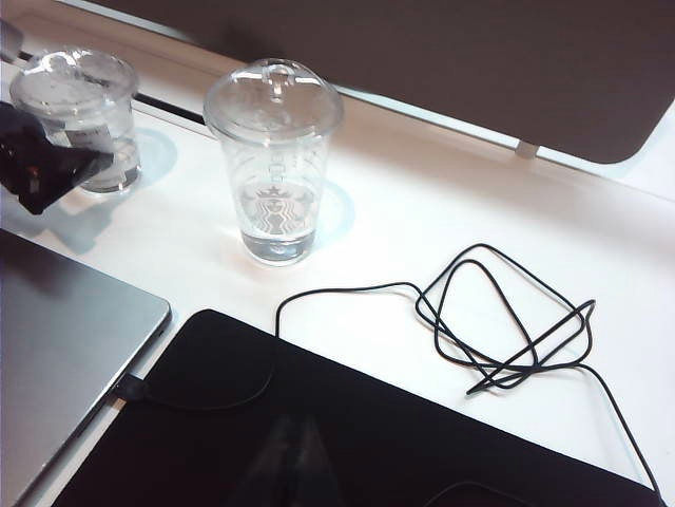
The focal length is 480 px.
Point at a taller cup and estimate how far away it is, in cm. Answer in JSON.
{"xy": [272, 113], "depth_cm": 32.4}
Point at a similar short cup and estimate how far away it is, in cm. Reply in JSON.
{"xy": [78, 90], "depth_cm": 38.4}
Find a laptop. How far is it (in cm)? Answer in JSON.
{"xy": [76, 324], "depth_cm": 34.7}
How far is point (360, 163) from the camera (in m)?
0.52
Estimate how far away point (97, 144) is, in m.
0.40
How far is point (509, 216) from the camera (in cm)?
48.9
